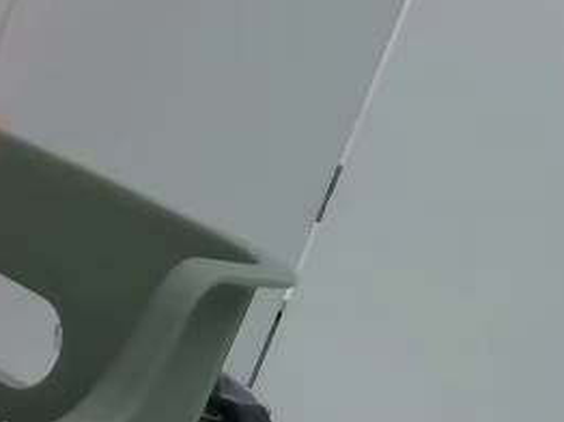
In camera coordinates, point <162, 33> has a depth of 29.4 in.
Measured from the camera, point <82, 248> is 13.7 in away.
Measured from the camera, point <270, 26> is 32.1 in away.
Point <382, 171> appears at a camera distance of 34.6 in.
By my estimate, point <285, 382> is 35.3 in from the camera.
Point <498, 220> lies at roughly 33.4 in from the camera.
Point <285, 382> lies at a distance from point <524, 334> of about 6.7 in.
